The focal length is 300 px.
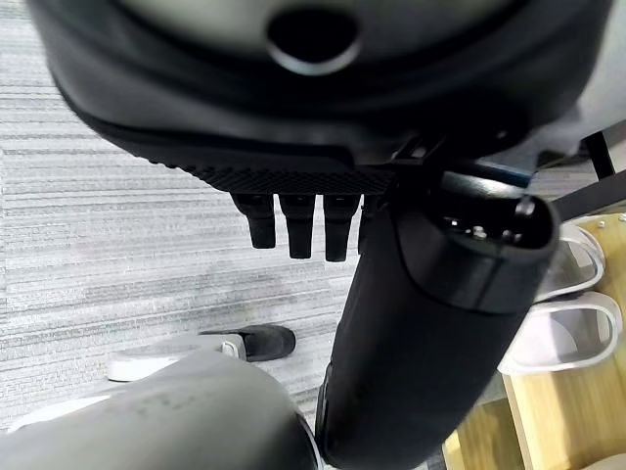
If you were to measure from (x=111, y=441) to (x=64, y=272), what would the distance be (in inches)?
22.19

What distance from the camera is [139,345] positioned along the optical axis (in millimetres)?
504

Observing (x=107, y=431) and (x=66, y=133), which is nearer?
(x=107, y=431)

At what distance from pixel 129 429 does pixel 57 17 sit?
0.096 metres

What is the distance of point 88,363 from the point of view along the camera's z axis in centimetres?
48.3

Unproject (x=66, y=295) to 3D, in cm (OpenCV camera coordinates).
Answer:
(-43.3, 8.0, 48.9)

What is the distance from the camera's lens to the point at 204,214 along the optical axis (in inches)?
22.11

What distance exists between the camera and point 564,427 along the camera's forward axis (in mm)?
383

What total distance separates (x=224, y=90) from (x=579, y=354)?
482 millimetres

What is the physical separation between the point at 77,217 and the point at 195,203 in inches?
7.44

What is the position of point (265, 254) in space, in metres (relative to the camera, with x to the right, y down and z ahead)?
(-0.121, 0.015, 0.579)

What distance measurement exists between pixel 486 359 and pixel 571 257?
428 millimetres

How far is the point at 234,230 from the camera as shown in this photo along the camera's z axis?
57.1 centimetres

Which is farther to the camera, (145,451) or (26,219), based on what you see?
(26,219)

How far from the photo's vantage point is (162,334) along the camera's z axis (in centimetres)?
51.4

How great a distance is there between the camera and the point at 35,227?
489 millimetres

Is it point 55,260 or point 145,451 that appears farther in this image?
point 55,260

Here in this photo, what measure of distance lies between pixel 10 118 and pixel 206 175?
69.0 cm

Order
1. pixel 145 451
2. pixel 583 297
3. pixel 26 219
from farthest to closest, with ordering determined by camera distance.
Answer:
pixel 26 219
pixel 583 297
pixel 145 451

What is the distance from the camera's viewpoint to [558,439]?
377 mm

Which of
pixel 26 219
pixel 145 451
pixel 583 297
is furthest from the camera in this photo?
pixel 26 219

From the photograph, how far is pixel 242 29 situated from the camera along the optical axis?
0.132 feet

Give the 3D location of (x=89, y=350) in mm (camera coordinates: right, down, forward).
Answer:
(-391, 170, 486)
